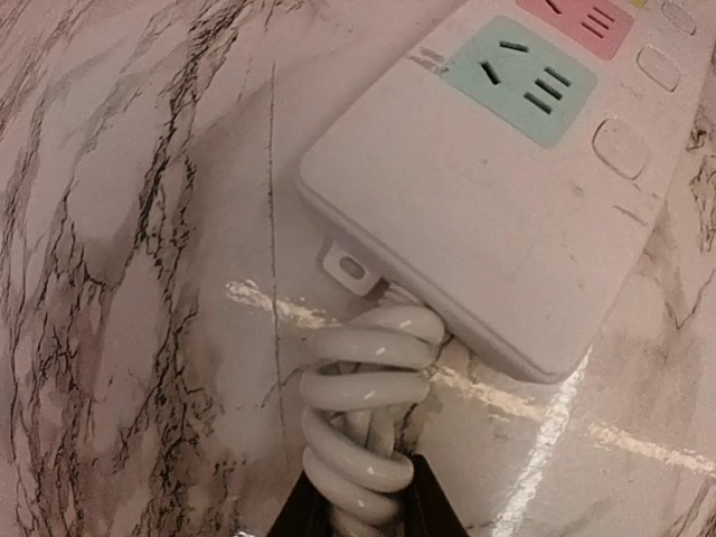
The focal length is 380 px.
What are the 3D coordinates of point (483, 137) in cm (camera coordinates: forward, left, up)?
(7.9, -2.7, 3.2)

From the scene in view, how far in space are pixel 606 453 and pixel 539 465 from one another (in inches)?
0.93

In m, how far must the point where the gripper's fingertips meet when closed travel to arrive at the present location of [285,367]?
0.038

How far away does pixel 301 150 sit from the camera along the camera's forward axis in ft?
0.377

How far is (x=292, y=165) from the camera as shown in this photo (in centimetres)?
11.4

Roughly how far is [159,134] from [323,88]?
0.211ft

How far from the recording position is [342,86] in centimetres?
11.8

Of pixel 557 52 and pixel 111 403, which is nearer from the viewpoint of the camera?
pixel 557 52

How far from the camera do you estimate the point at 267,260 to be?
4.31 inches

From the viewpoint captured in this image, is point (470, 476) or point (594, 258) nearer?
point (594, 258)

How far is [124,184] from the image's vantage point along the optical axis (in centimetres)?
11.9

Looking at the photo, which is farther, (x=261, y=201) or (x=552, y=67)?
(x=261, y=201)

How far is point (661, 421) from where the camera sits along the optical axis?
3.59 inches

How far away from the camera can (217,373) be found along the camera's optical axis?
0.105 m

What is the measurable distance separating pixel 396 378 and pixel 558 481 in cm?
6.8

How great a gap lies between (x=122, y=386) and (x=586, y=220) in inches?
5.69

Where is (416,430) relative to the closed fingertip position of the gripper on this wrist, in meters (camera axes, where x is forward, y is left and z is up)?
(0.005, -0.013, 0.011)

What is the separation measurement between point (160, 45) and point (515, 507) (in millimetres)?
223

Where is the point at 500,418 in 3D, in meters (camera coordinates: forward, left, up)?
(0.097, -0.038, -0.040)

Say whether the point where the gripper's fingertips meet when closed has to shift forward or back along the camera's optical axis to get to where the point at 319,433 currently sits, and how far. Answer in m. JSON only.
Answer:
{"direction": "back", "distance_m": 0.022}

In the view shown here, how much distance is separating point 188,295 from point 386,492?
0.082 m

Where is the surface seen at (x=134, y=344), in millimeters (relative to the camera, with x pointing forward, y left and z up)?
(109, 77, -22)

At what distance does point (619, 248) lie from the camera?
0.073 m

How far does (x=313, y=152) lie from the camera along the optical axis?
8.1cm

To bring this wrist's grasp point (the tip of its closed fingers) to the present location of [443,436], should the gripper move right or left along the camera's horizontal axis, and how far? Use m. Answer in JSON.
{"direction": "right", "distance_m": 0.021}
